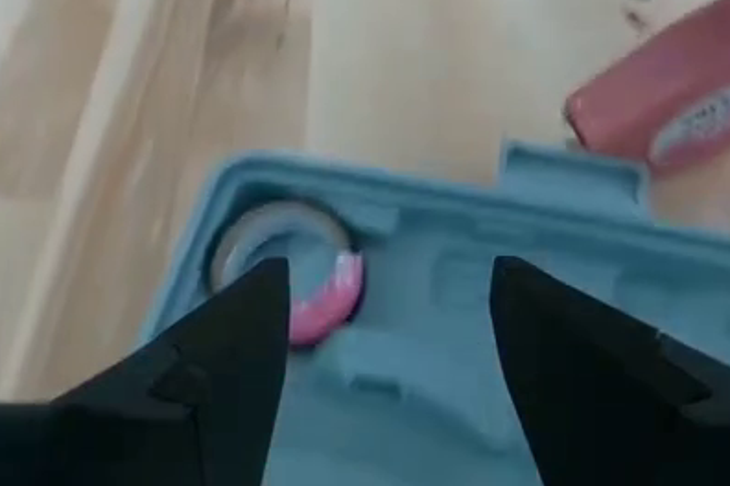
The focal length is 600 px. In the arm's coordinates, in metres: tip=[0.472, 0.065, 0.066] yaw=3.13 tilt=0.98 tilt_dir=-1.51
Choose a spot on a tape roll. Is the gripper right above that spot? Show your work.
Tape roll: at (330, 304)
Where the gripper would land: (395, 369)
Offset right in the picture ≈ -0.016 m
Offset up in the picture ≈ 0.017 m
Picture right, in the arm's axes = (cos(yaw), sin(yaw)) = (cos(3.13), sin(3.13)) = (-1.000, 0.012)
Picture up, in the arm's axes = (-sin(yaw), cos(yaw)) = (-0.012, -1.000)
Move = offset right × picture right + offset up × picture up = -0.016 × (-1.000, 0.012) + 0.017 × (-0.012, -1.000) = (0.016, -0.017) m
Goal = tip + move = (0.472, 0.065) + (0.016, -0.017) = (0.488, 0.048) m
Distance to move = √(0.016² + (-0.017)²) = 0.023 m
Lined up (within 0.02 m)? 0.023 ≥ 0.02, so no
